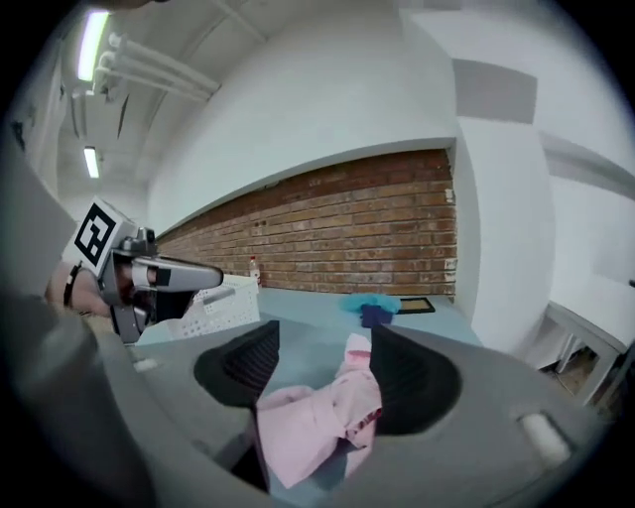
<question>In terms of depth, which comes first from the camera: pixel x=263, y=220 or pixel x=316, y=349? Answer in JSON.</question>
<answer>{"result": "pixel x=316, y=349"}</answer>
<question>I'm wondering how far pixel x=275, y=317 is from pixel x=349, y=199. Report lengths in centimeters. Answer in JSON.</question>
<answer>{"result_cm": 64.9}</answer>
<question>What's the z-distance of pixel x=328, y=291 from the camera? Report lengths in centimeters. Answer in JSON.</question>
<answer>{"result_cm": 82.5}</answer>
<question>What's the depth of pixel x=275, y=317 in this frame? Report lengths in centimeters. Answer in JSON.</question>
<answer>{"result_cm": 58.7}</answer>
